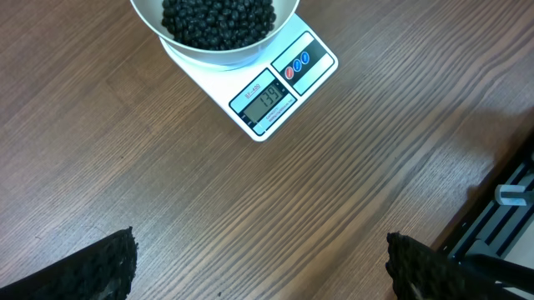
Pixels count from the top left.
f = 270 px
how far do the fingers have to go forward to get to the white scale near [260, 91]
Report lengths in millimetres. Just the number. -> 255
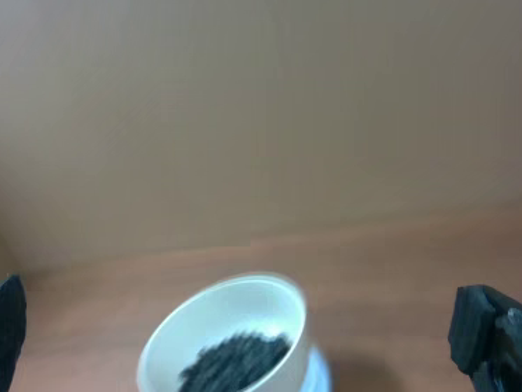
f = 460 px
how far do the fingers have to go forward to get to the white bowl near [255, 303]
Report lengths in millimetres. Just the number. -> 303
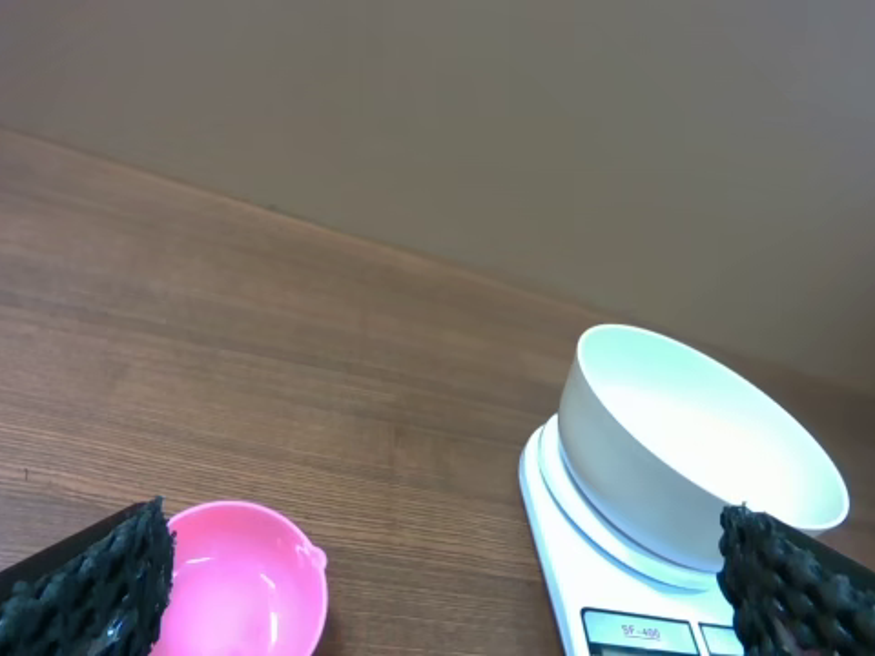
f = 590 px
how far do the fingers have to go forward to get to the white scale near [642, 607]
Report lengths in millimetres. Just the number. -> 140
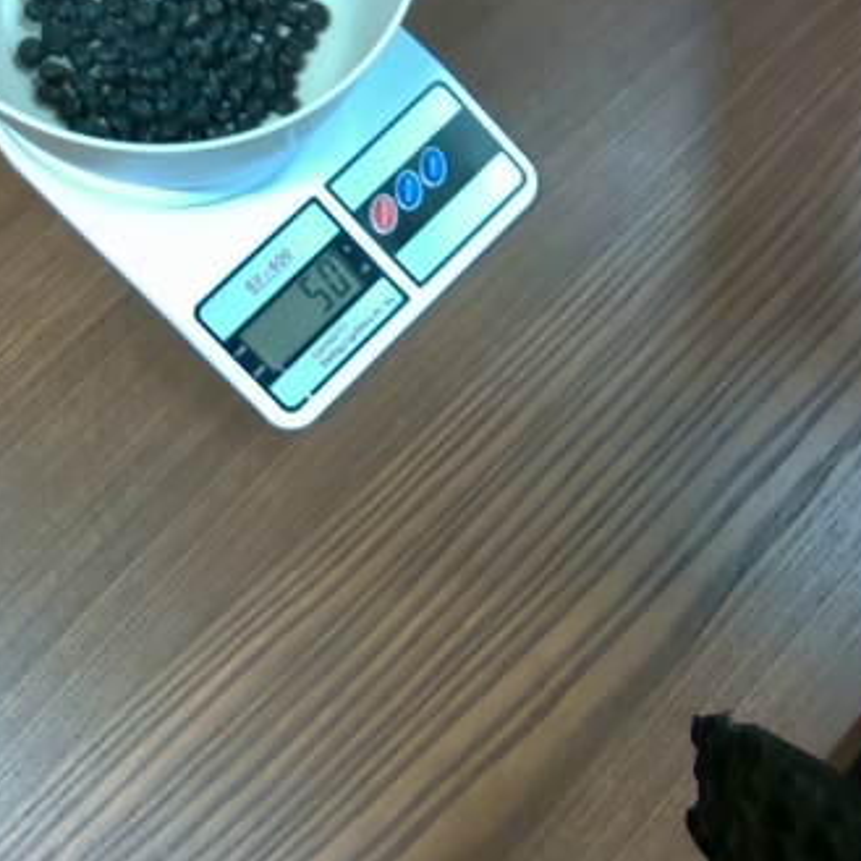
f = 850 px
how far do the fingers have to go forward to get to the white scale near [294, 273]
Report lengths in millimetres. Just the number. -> 255
